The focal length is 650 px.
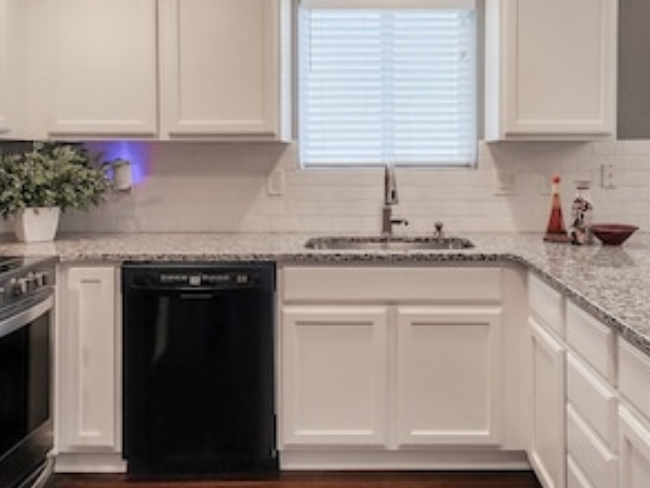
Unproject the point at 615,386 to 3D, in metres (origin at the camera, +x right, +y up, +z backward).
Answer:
(0.71, -0.35, -1.61)

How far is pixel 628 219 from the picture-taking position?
3.20 metres

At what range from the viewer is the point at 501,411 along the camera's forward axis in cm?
261

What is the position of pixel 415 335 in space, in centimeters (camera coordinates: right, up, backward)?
(36, -36, -262)

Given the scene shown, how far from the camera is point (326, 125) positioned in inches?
129

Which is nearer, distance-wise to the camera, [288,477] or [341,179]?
[288,477]

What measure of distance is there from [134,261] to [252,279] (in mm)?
465

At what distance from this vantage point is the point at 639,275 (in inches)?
79.0

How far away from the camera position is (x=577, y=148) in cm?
317

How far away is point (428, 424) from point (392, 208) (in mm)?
1039

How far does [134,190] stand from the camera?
327 cm

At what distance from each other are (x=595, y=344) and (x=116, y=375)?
1.80 meters

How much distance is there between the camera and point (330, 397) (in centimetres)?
266

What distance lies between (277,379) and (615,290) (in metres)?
1.38

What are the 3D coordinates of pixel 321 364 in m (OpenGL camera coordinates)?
(-0.01, -0.47, -2.65)

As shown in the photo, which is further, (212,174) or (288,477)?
(212,174)

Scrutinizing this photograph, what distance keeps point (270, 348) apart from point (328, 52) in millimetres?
1535

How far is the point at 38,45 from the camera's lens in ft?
9.54

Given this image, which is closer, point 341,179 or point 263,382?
point 263,382

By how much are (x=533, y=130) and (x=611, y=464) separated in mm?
1649

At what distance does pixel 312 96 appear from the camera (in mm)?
3273
